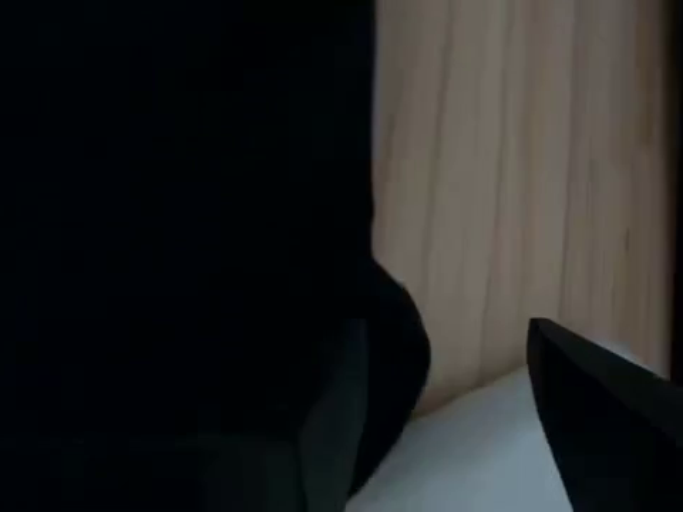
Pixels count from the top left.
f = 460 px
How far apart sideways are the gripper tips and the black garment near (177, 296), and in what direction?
Left: 0.078 m.
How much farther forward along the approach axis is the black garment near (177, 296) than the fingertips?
Approximately 0.029 m.
